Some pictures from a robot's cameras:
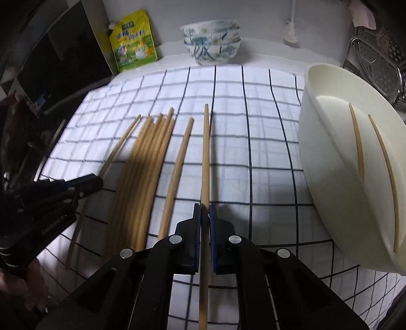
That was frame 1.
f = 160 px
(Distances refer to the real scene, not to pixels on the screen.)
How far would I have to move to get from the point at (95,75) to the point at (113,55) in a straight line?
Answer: About 8.2 centimeters.
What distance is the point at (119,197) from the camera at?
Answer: It's 15.5 centimeters away.
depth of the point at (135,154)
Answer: That's 17.7 centimeters.
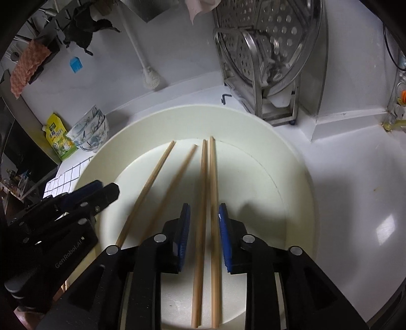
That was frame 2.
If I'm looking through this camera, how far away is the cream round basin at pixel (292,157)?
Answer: 12.2 centimeters from the camera.
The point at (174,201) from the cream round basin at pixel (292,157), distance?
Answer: Roughly 14.1 centimeters in a straight line.
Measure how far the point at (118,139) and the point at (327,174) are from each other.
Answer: About 32.2 centimeters apart.
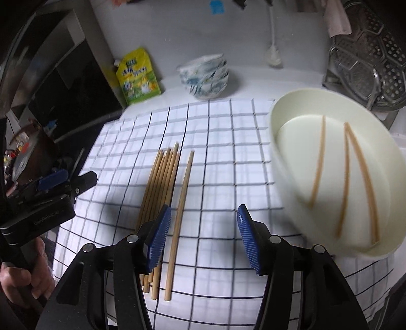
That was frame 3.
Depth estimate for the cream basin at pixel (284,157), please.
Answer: Approximately 20.6 centimeters.
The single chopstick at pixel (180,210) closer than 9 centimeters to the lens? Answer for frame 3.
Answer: Nope.
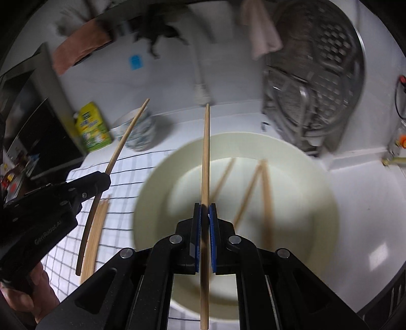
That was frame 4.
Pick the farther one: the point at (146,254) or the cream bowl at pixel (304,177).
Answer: That would be the cream bowl at pixel (304,177).
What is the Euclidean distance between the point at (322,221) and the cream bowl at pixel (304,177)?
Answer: About 8.4 centimeters apart.
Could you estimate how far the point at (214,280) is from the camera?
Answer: Looks like 17.6 centimeters.
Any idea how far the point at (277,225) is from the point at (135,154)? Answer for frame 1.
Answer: My estimate is 17.4 centimeters.
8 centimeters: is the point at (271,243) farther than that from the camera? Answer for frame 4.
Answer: Yep.
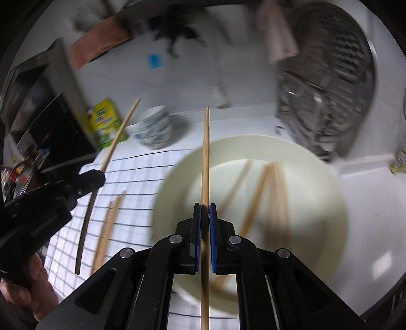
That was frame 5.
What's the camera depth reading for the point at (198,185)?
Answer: Looks like 29.7 centimeters.
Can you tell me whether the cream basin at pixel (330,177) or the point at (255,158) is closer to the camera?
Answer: It looks like the cream basin at pixel (330,177) is nearer.
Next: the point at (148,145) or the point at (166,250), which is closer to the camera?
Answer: The point at (166,250), by the look of it.
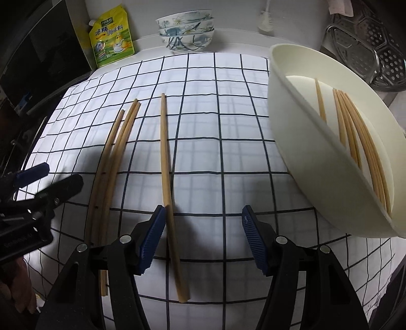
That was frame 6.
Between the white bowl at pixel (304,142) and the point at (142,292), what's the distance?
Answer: My estimate is 17.6 centimeters.
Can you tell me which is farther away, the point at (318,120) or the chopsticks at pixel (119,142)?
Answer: That would be the chopsticks at pixel (119,142).
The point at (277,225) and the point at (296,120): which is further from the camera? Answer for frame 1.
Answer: Probably the point at (296,120).
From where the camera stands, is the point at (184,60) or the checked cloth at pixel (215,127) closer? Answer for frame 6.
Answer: The checked cloth at pixel (215,127) is closest.
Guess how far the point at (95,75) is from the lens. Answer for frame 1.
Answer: Somewhere near 30.9 centimeters.
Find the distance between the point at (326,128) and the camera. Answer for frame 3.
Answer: Looks like 21.7 centimeters.
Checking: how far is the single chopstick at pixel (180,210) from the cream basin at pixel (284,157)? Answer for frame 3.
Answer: Looks like 17.0 centimeters.
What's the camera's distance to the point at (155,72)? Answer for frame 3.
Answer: Estimated at 40.2 centimeters.
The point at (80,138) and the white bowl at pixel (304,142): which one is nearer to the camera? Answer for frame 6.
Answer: It's the white bowl at pixel (304,142).
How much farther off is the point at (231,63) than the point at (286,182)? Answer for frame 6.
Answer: The gap is 8.2 centimeters.
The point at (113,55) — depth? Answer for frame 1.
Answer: Roughly 29.1 centimeters.
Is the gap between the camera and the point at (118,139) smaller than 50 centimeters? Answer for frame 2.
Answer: Yep.
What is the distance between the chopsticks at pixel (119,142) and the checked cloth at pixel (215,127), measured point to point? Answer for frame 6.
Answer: Roughly 11.5 centimeters in a straight line.
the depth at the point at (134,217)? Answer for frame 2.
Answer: 18.9 centimeters, roughly.
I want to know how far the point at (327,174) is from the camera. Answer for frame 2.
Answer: Its depth is about 17.4 centimeters.
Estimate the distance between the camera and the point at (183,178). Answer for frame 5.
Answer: Depth: 28.4 centimeters.
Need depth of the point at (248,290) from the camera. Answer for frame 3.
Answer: Estimated at 14.3 centimeters.
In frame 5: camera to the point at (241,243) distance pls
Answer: 7.6 centimeters.
